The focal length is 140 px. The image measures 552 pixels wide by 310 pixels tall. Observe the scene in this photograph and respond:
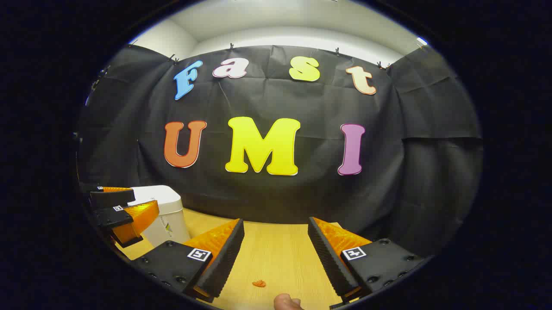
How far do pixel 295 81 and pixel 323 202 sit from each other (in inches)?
31.60

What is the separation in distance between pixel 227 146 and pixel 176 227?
1.642ft

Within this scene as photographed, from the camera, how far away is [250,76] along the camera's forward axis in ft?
2.278

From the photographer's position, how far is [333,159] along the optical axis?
26.25 inches

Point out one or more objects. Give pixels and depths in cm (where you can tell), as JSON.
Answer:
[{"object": "bin", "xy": [166, 215]}, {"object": "small orange scrap", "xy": [258, 283]}, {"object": "wooden table", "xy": [276, 254], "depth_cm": 45.4}]

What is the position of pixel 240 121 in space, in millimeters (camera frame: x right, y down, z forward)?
(-197, -225, 680)

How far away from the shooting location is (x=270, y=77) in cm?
69.7

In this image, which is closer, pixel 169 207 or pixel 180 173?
pixel 169 207

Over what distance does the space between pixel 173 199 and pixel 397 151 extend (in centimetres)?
114.3

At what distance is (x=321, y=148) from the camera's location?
668mm

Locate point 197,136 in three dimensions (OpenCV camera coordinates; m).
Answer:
(-0.461, -0.151, 0.686)

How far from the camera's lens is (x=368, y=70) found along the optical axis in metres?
0.625

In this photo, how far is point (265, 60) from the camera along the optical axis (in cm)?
69.3

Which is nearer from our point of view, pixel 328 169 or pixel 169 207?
pixel 169 207

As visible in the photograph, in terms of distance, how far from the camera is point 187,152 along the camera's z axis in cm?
68.7

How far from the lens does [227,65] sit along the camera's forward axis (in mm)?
683

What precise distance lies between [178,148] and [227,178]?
1.290 feet
